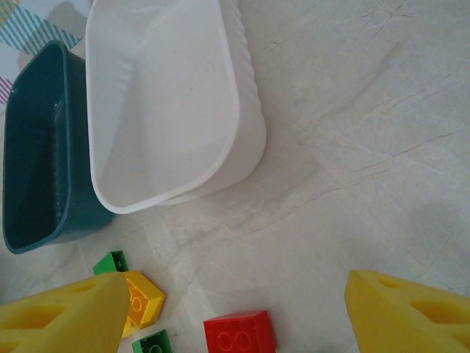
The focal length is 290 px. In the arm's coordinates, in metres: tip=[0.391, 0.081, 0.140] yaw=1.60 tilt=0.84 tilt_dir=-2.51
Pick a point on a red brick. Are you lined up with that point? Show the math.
Red brick: pixel (240, 334)
Where the gripper would land if lowered vertically: (335, 258)
Gap right in the image ≈ -0.067 m
Gap up in the image ≈ -0.054 m
Image right, in the arm's axes = (cos(yaw), sin(yaw)) = (cos(1.60), sin(1.60)) = (-0.029, 1.000)
Image up, in the arm's axes = (-sin(yaw), cos(yaw)) = (-1.000, -0.029)
Move = gap right · image right + gap up · image up = -0.067 · (-0.029, 1.000) + (-0.054) · (-1.000, -0.029) = (0.056, -0.065) m
Target = tip + move = (0.391, 0.081) + (0.056, -0.065) = (0.447, 0.016) m
Distance to move = √(0.056² + (-0.065)²) = 0.086 m
Lined up (within 0.02 m)? 0.086 ≥ 0.02, so no
